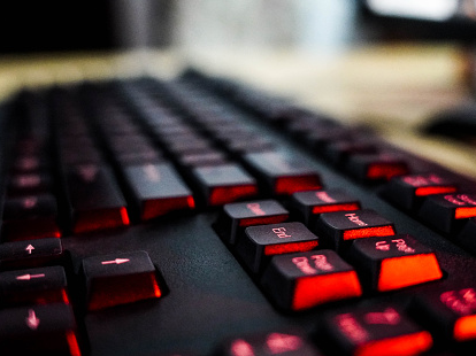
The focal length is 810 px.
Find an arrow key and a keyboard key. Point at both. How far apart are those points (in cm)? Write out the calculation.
Arrow key: pixel (120, 279), depth: about 15.8 cm
Keyboard key: pixel (376, 335), depth: about 13.7 cm
Offset in the image plane: about 4.8 cm
Depth offset = 15.8 - 13.7 = 2.1 cm
Total distance = sqrt(offset in the image plane^2 + depth offset^2) = sqrt(4.8^2 + 2.1^2) = 5.2 cm
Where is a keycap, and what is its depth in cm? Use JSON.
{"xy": [469, 315], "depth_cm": 14.2}
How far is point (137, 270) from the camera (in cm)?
16.1
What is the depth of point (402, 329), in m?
0.140
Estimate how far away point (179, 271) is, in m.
0.170
